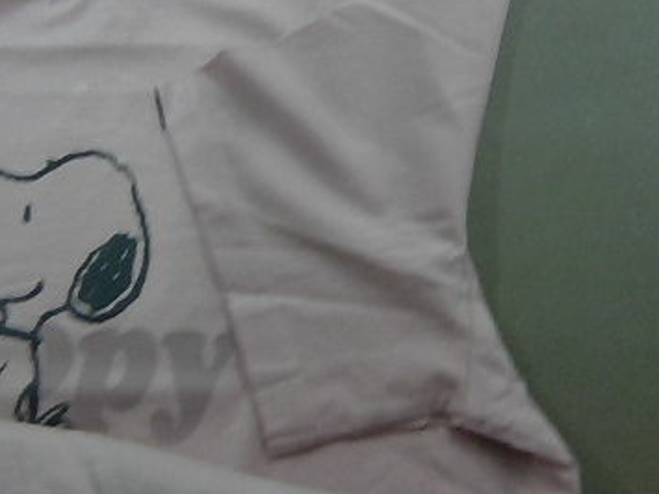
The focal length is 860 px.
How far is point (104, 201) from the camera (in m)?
0.39
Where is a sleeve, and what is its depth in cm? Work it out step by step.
Location: (325, 142)
Edges: (170, 139), (470, 178)
Size in pixels = √((470 - 170)² + (178 - 139)²) = 303 px
Real size ≈ 13.8 cm
Depth = focal length × real size / size in pixels = 860 × 13.8 / 303 = 39.2 cm
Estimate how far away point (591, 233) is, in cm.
34.4
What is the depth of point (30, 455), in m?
0.31
